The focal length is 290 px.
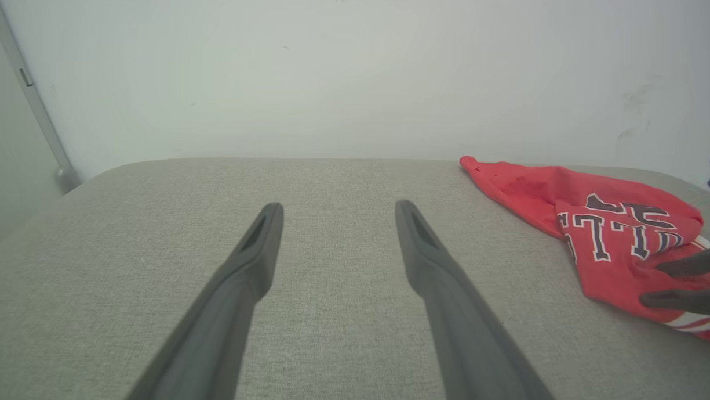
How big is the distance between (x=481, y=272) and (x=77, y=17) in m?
0.804

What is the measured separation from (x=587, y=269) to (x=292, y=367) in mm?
270

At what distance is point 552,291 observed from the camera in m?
0.257

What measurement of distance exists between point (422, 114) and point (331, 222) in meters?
0.428

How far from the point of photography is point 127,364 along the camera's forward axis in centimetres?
18.8

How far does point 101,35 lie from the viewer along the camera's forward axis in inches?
20.07

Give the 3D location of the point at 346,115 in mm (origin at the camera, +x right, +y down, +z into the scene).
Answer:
(-19, -190, 628)

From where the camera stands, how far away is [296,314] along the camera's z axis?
8.85 inches

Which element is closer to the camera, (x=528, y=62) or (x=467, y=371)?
(x=467, y=371)

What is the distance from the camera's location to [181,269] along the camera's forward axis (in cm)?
25.5

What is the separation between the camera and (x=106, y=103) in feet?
1.902

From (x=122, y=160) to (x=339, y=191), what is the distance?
61.0 cm

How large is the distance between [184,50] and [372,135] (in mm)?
425

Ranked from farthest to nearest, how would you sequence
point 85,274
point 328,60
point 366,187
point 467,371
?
point 328,60 > point 366,187 > point 85,274 > point 467,371

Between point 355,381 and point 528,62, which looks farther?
point 528,62

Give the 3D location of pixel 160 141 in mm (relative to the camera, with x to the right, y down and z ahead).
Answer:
(-450, -135, 634)

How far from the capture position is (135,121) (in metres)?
0.606

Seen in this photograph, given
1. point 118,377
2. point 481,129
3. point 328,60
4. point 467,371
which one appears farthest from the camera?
point 481,129

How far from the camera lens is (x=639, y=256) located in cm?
23.5

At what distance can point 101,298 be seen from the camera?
228 millimetres

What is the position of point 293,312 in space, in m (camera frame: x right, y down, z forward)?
(-0.049, 0.089, 0.226)

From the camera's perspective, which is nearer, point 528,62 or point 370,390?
point 370,390

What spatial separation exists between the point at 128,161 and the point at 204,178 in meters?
0.421
